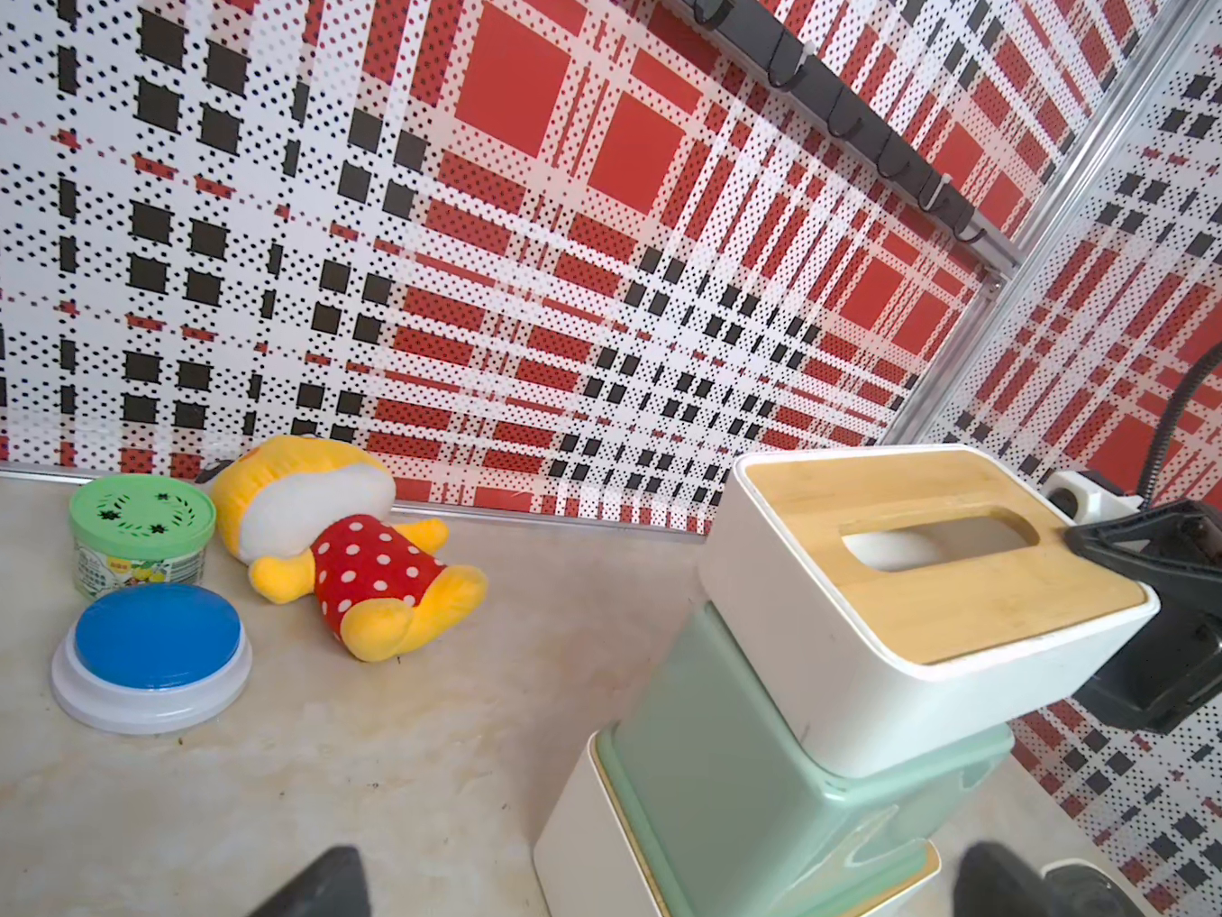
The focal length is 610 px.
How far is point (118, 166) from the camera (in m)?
0.380
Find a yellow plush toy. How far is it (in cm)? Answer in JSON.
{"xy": [305, 493], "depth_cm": 41.5}
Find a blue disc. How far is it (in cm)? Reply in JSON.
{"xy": [155, 637], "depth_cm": 33.4}
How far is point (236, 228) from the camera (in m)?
0.427
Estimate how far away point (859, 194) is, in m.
0.652
